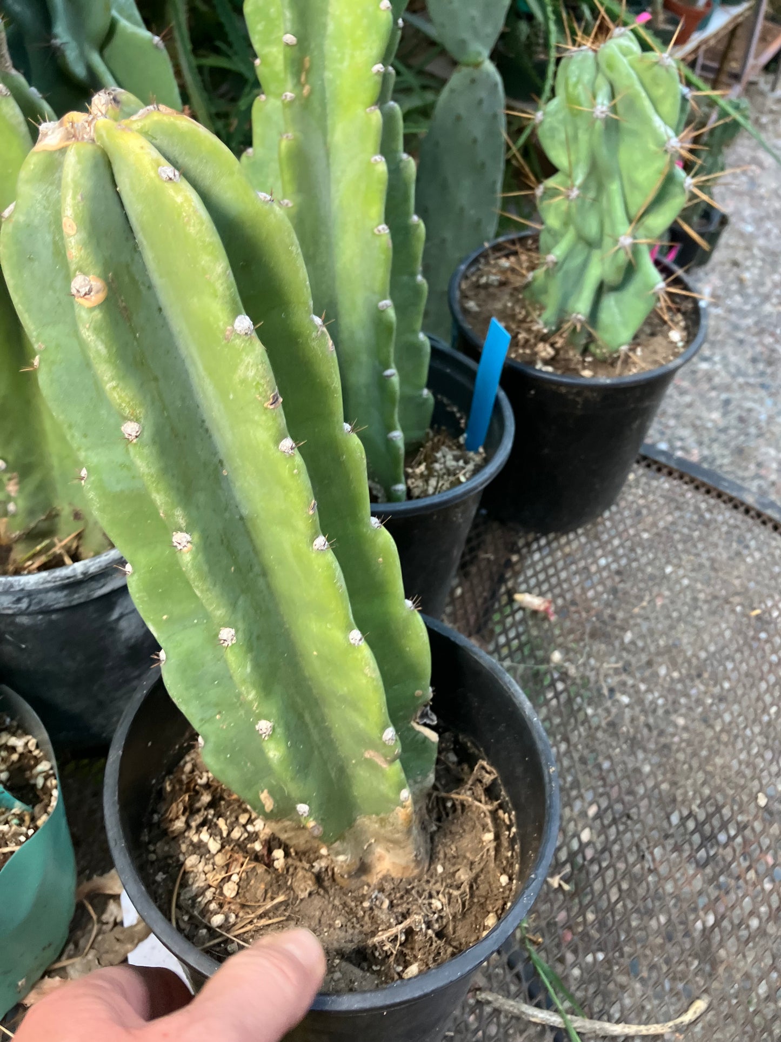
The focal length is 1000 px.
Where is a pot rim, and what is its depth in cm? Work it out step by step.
Pixel: (397, 988)
Edges: (122, 878), (553, 854)
Size in pixels = √((553 − 122)² + (878 − 854)²) = 432 px
Actual size ≈ 15.1 cm
Depth = focal length × actual size / size in pixels = 1000 × 15.1 / 432 = 35.0 cm
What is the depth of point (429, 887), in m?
0.399
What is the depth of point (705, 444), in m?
0.784
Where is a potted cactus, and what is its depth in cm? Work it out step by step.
Pixel: (592, 283)
Edges: (554, 528), (625, 32)
Size in pixels = √((625 − 554)² + (528 − 32)²) = 501 px
Actual size ≈ 30.2 cm
Depth = focal length × actual size / size in pixels = 1000 × 30.2 / 501 = 60.3 cm
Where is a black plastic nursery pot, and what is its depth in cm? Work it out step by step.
Pixel: (567, 426)
Edges: (532, 232), (569, 530)
Size in pixels = √((569 − 532)² + (530 − 232)²) = 300 px
Actual size ≈ 19.0 cm
Depth = focal length × actual size / size in pixels = 1000 × 19.0 / 300 = 63.3 cm
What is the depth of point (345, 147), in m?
0.438
